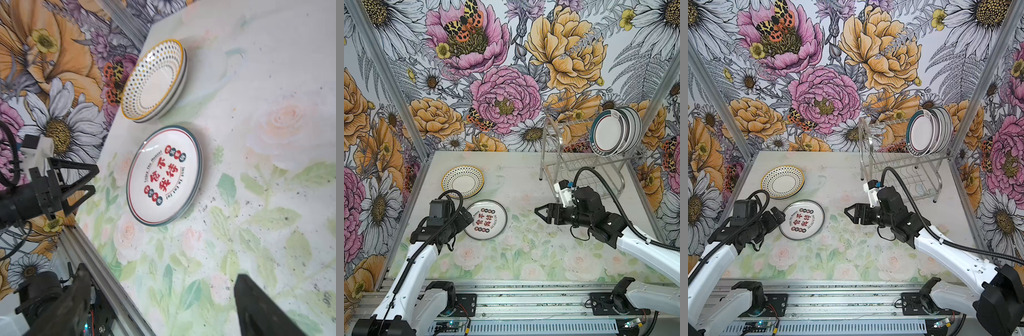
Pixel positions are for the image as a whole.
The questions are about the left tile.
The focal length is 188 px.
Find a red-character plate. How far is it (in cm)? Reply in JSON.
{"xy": [164, 175], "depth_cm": 39.5}
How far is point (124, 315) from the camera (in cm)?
37.6
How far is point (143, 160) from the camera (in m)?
0.449
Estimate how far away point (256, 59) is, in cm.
33.9
